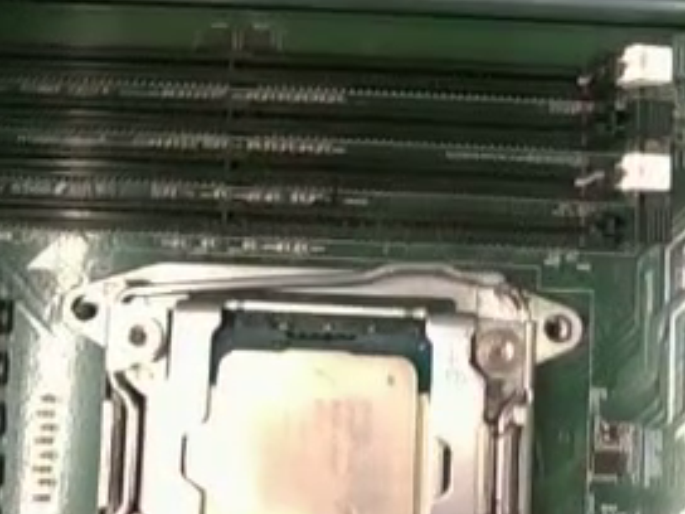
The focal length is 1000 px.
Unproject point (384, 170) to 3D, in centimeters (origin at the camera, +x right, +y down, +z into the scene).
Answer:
(0.8, -1.7, 20.0)

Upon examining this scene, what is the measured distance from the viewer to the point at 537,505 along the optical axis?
19.6cm

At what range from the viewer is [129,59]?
203 millimetres

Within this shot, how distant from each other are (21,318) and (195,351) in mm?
37

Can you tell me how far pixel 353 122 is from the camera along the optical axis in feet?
0.661

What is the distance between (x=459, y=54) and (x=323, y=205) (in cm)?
4.1

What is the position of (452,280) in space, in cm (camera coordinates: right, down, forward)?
(2.2, 0.5, 19.8)

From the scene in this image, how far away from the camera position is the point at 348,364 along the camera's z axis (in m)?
0.190

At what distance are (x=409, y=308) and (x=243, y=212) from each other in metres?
0.038

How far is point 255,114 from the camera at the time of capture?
0.202 m

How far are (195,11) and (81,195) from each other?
1.72 inches

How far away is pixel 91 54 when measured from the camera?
20.3cm

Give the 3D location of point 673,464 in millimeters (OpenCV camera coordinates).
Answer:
(66, 41, 197)

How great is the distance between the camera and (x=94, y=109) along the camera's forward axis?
20.2 cm

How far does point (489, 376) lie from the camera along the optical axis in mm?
193

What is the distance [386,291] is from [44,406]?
7.1cm

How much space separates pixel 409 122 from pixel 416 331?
4.2 cm

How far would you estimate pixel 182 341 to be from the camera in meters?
0.192
